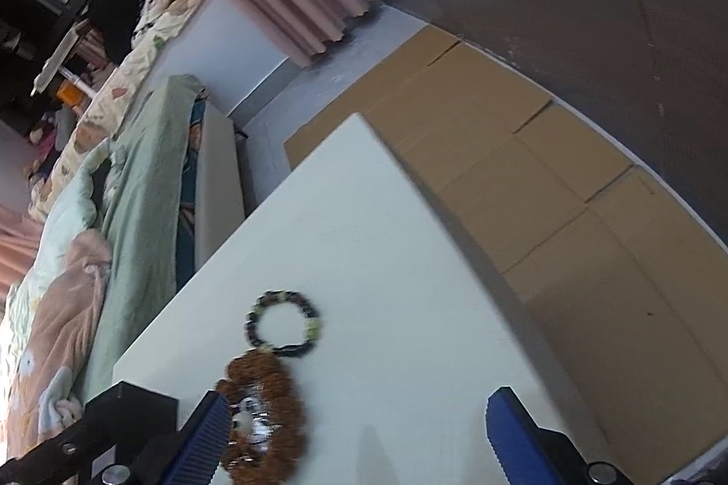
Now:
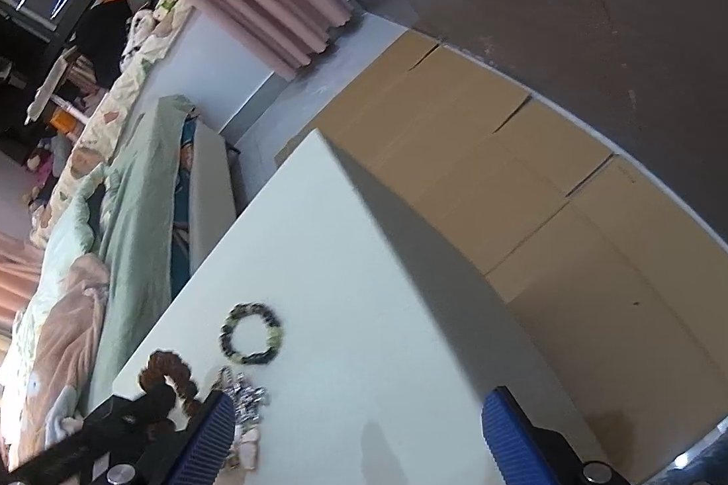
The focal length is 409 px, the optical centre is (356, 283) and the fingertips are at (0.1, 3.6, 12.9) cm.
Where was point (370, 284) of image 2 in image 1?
[426, 278]
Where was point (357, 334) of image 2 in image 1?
[411, 330]
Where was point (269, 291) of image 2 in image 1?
[303, 279]
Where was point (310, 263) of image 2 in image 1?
[353, 251]
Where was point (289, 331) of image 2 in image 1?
[329, 324]
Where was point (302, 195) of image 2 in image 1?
[341, 179]
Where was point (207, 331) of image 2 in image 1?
[232, 319]
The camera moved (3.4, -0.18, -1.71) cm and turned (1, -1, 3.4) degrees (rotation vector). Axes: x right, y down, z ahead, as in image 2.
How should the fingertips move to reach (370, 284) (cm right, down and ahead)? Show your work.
Match in image 1: (426, 278)
Lens distortion: small
Without the rotation = (426, 278) rotated by (-1, 1, -3.4) degrees = (433, 281)
Parallax in x = 433 - 370 = 63 px
Pixels from centre = 433 - 356 = 77 px
Depth = (focal length * move right - pixels from centre * move ahead) / parallax = (409 * 3.4 - 77 * (-1.71)) / 63 = (1390.6 - (-131.67)) / 63 = 1522.27 / 63 = 24.2 cm
Right of the camera = (x - centre x) * depth / focal length = (370 - 356) * 24.2 / 409 = 0.8 cm
Down from the camera = (y - centre y) * depth / focal length = (284 - 283) * 24.2 / 409 = 0.1 cm
Offset = (right, down, depth) - fingertips = (0.8, 0.1, 24.2) - (0.1, 3.6, 12.9) = (0.7, -3.5, 11.3) cm
Between the fingers? no
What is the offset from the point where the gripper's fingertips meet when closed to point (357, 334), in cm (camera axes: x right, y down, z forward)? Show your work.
Match in image 1: (411, 330)
Lens distortion: small
Without the rotation = (411, 330) rotated by (-1, 1, -3.4) degrees = (421, 334)
Parallax in x = 421 - 357 = 64 px
Pixels from centre = 421 - 356 = 65 px
Depth = (focal length * move right - pixels from centre * move ahead) / parallax = (409 * 3.4 - 65 * (-1.71)) / 64 = (1390.6 - (-111.15)) / 64 = 1501.75 / 64 = 23.5 cm
Right of the camera = (x - centre x) * depth / focal length = (357 - 356) * 23.5 / 409 = 0.1 cm
Down from the camera = (y - centre y) * depth / focal length = (334 - 283) * 23.5 / 409 = 2.9 cm
Offset = (right, down, depth) - fingertips = (0.1, 2.9, 23.5) - (0.1, 3.6, 12.9) = (0.0, -0.7, 10.6) cm
Between the fingers? no
